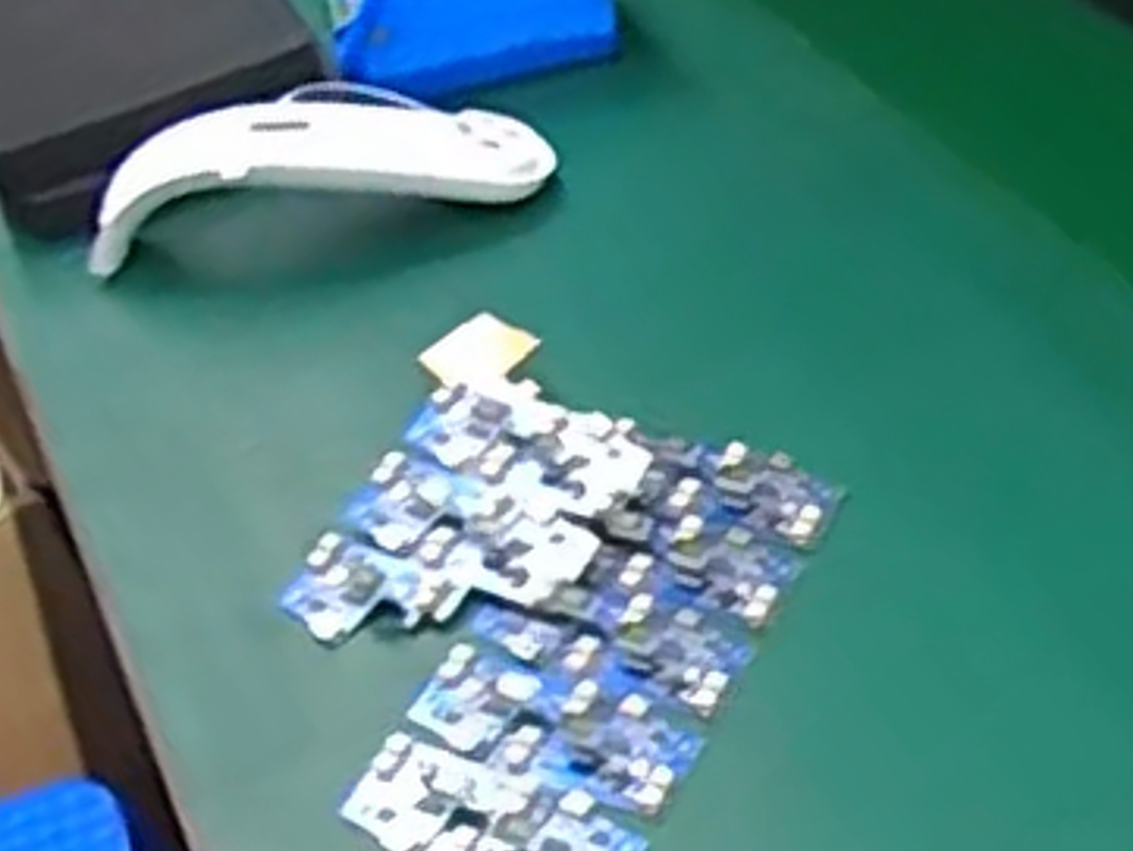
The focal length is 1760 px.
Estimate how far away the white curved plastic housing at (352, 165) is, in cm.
75.7
